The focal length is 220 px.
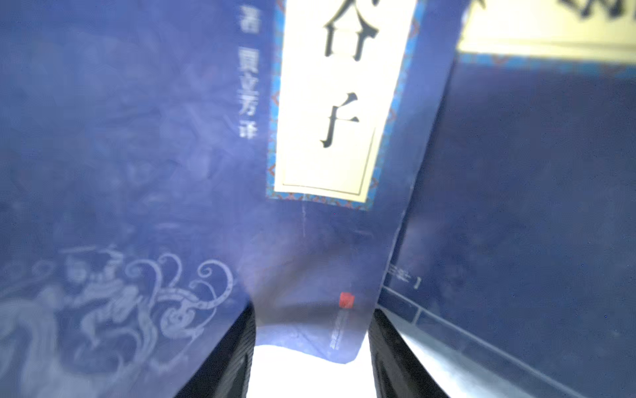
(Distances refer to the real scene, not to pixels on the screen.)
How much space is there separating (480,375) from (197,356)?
11.9cm

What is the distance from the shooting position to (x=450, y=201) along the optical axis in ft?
0.219

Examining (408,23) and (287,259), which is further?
(287,259)

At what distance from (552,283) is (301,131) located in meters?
0.079

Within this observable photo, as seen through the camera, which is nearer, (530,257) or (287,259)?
(530,257)

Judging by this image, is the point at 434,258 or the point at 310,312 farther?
the point at 310,312

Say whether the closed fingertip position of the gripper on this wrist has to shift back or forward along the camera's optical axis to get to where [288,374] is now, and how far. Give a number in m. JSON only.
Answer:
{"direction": "forward", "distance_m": 0.021}

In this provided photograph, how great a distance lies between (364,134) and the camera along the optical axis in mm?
66

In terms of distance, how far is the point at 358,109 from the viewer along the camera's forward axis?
0.063 metres

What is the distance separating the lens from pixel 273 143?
7.0 centimetres

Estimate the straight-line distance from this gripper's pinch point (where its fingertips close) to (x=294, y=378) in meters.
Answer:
0.045

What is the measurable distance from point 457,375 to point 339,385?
5.6 centimetres

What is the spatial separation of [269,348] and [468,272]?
0.098 metres

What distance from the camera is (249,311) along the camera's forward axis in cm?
9.0

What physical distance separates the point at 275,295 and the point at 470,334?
0.237 ft

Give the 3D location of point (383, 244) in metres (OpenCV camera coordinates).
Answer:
(0.027, 0.018, 0.081)

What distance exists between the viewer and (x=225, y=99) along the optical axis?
0.215 feet

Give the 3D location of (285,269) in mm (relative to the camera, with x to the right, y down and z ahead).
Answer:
(-10, 29, 91)

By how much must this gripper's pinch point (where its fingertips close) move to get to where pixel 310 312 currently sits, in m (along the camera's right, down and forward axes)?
(0.001, -0.002, 0.002)

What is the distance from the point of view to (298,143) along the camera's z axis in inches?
2.74

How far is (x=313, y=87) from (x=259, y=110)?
0.056ft

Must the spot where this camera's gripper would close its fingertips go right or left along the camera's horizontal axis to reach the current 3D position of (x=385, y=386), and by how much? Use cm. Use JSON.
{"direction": "right", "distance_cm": 2.7}

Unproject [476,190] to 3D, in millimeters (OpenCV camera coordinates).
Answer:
(46, -1, 62)

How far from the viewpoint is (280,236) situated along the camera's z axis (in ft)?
0.284

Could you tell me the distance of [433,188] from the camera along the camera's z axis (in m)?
0.068
